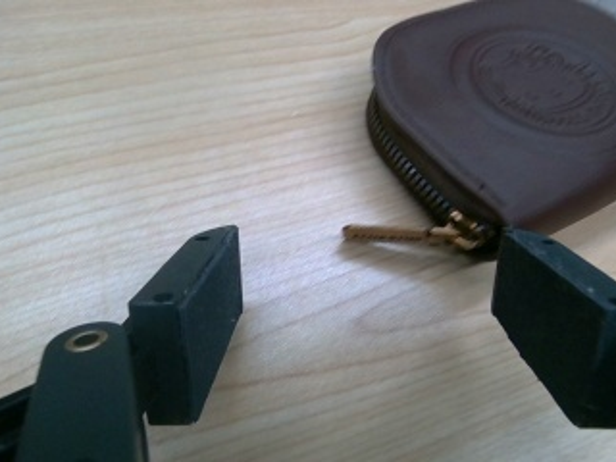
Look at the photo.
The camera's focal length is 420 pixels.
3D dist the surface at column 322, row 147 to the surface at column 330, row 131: 8 mm
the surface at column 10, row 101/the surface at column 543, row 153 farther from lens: the surface at column 10, row 101
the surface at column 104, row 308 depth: 111 mm
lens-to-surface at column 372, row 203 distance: 134 mm
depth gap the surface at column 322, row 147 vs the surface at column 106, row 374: 88 mm
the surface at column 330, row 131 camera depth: 148 mm
